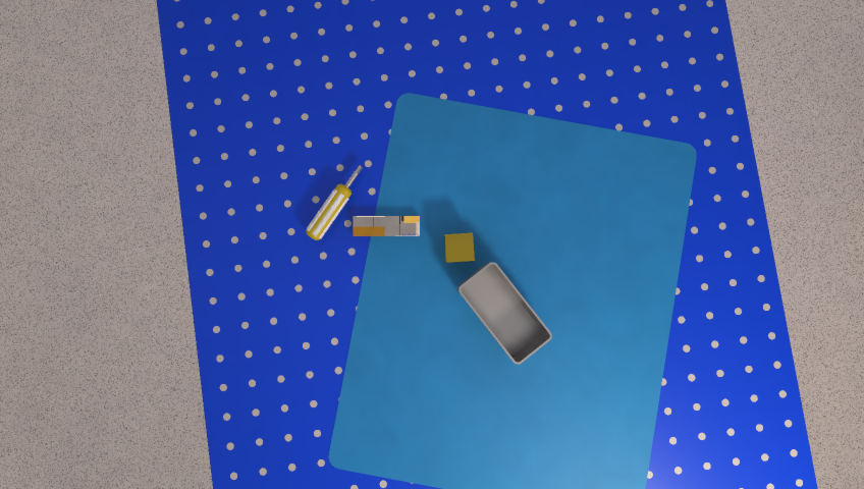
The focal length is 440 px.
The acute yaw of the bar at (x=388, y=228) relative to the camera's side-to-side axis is 0°.
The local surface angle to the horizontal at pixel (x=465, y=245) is 0°.
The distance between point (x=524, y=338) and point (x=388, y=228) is 0.21 metres.
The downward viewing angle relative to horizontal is 87°.
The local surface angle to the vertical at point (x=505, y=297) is 90°.
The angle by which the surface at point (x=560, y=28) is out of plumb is 90°.
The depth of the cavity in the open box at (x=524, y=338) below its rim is 0.04 metres.
